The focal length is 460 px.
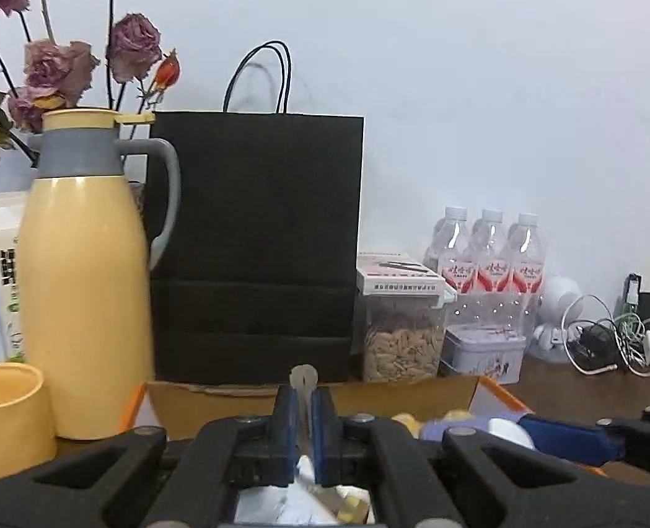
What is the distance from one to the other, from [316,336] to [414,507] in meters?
0.49

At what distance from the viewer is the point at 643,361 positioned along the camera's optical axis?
0.65 metres

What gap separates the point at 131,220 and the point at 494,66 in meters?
0.57

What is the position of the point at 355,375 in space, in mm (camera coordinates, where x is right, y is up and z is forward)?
(40, -146, 593)

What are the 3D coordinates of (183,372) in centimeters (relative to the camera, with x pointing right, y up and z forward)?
(-17.5, -13.3, 54.4)

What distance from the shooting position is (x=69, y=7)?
21.20 inches

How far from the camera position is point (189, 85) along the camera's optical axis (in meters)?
0.59

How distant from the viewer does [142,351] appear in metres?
0.43

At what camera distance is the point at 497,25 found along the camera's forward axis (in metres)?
0.64

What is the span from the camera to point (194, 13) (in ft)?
1.88

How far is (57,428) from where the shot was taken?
0.37 m

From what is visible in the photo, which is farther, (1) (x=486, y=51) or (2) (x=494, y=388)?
(1) (x=486, y=51)

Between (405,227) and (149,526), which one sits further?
(405,227)

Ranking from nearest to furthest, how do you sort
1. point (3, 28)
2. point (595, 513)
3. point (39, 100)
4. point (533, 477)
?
point (595, 513) < point (533, 477) < point (39, 100) < point (3, 28)

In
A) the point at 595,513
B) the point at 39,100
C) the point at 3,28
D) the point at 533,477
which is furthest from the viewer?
the point at 3,28

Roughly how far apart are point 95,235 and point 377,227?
407mm

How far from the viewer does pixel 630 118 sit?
2.285 ft

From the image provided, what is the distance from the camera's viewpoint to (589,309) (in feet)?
2.35

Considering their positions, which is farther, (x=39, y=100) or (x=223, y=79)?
(x=223, y=79)

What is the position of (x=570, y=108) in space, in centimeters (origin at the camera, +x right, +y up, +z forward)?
(41.8, 26.6, 67.7)

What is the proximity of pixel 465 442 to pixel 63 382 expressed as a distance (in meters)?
0.39

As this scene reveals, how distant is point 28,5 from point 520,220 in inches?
28.14

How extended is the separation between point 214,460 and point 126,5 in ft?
2.25
